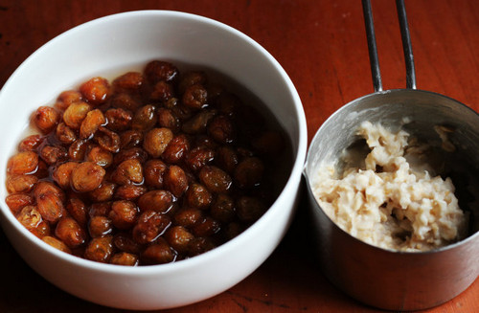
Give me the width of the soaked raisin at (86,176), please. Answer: 1.3cm
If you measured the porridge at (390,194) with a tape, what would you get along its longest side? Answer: 6.7cm
